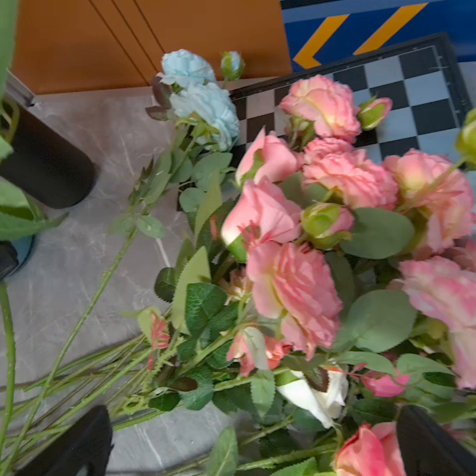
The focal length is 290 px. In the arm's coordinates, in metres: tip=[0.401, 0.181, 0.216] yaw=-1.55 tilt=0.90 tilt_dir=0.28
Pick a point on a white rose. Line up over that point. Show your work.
White rose: at (320, 396)
Going straight down, the gripper lands at: (310, 401)
Offset right in the image ≈ 0.007 m
Offset up in the image ≈ 0.004 m
Image right, in the arm's axes = (cos(yaw), sin(yaw)) = (cos(-1.55), sin(-1.55)) = (0.021, -1.000)
Image up, in the arm's axes = (-sin(yaw), cos(yaw)) = (1.000, 0.021)
Move = offset right × image right + offset up × image up = 0.007 × (0.021, -1.000) + 0.004 × (1.000, 0.021) = (0.004, -0.007) m
Target = tip + move = (0.401, 0.181) + (0.004, -0.007) = (0.405, 0.174) m
Length of the move = √(0.004² + (-0.007)²) = 0.008 m
Lined up before moving (within 0.02 m)? 0.008 < 0.02, so yes
